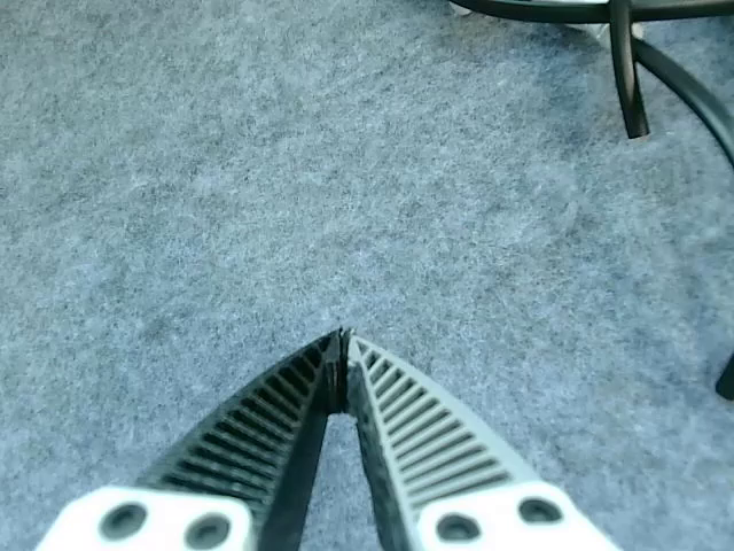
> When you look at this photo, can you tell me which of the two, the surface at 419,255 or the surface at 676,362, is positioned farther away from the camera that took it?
the surface at 419,255
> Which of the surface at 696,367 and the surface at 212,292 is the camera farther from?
the surface at 212,292
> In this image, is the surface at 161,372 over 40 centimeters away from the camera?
no
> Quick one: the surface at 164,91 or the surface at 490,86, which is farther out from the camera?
the surface at 164,91
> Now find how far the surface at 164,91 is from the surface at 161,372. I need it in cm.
12.7 centimeters
